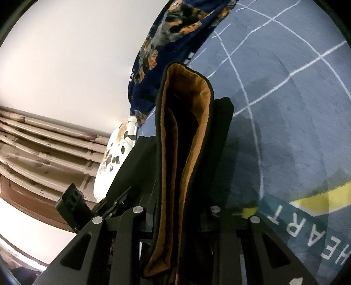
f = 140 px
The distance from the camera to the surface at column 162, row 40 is 32.0 cm.
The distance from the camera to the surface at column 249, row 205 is 11.1 cm.
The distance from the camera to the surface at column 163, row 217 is 7.3 cm.
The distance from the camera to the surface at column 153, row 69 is 40.5 cm.
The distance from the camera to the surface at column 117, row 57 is 51.3 cm.
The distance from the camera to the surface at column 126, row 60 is 53.6 cm.
